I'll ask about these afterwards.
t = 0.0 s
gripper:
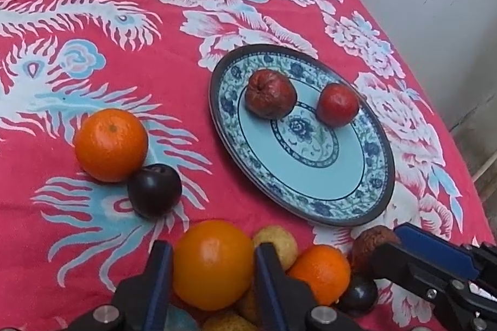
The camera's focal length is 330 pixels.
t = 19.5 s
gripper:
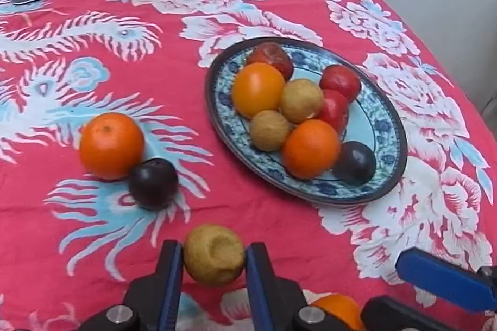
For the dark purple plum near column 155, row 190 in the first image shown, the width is 2.6 centimetres.
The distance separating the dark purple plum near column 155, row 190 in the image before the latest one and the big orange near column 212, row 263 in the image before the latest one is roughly 4.3 centimetres.
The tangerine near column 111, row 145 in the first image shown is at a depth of 14.0 centimetres.
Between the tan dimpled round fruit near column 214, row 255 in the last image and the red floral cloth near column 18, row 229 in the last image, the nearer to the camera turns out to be the tan dimpled round fruit.
